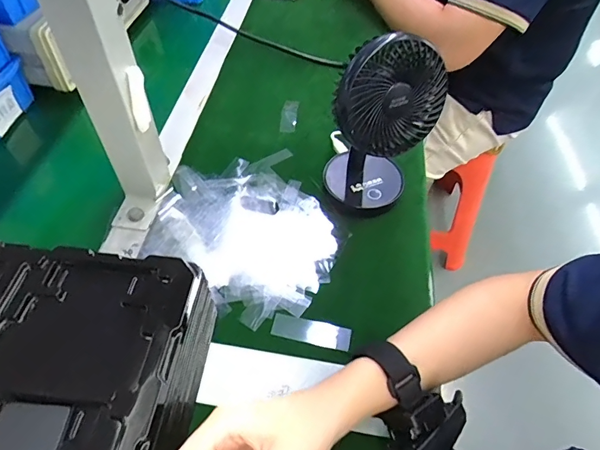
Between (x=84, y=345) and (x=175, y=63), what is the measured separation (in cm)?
67.7

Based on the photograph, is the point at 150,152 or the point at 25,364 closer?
the point at 25,364

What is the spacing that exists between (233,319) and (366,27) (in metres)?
0.627

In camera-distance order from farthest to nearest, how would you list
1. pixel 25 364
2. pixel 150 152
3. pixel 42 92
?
pixel 42 92, pixel 150 152, pixel 25 364

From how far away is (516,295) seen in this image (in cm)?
37.3

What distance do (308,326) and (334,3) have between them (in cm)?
63.8

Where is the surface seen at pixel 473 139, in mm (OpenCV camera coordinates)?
(431, -212, 1044)

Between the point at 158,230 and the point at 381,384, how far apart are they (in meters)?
0.282

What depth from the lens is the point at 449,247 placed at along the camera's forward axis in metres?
1.665

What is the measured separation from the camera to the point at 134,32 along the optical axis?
0.807m

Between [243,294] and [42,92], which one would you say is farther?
[42,92]

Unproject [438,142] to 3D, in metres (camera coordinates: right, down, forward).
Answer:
(0.324, -0.194, 0.984)

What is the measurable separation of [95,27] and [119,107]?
73 mm

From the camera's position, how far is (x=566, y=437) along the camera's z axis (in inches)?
32.90

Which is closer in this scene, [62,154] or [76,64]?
[76,64]

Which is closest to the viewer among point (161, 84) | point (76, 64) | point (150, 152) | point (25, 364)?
point (25, 364)

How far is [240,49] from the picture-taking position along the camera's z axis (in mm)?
685

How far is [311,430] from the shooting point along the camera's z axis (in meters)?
0.273

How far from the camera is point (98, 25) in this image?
32.3cm

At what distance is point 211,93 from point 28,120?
0.848 ft

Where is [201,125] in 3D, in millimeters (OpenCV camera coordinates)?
(-127, -128, 541)

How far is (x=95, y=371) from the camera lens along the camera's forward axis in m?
0.285

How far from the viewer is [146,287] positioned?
1.060 feet
